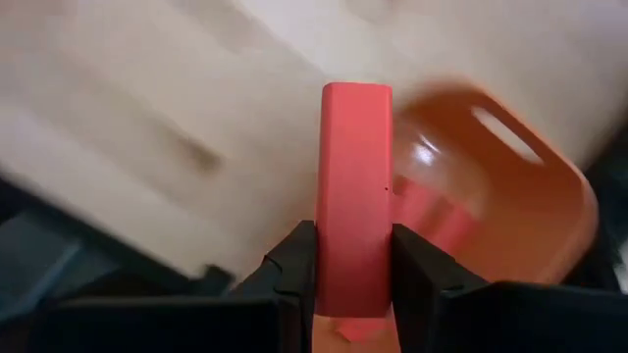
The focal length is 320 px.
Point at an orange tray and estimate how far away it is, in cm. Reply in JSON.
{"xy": [531, 196], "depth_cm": 21.7}
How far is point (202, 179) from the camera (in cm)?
23.5
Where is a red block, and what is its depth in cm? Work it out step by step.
Pixel: (355, 168)
Opposite edges: (352, 317), (355, 83)
Span in the image = √((355 - 352)² + (317 - 83)²) = 234 px
Actual span ≈ 7.5 cm
Distance from the camera = focal length · actual span / span in the image = 320 · 7.5 / 234 = 10.3 cm
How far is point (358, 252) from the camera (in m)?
0.10
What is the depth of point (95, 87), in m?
0.22
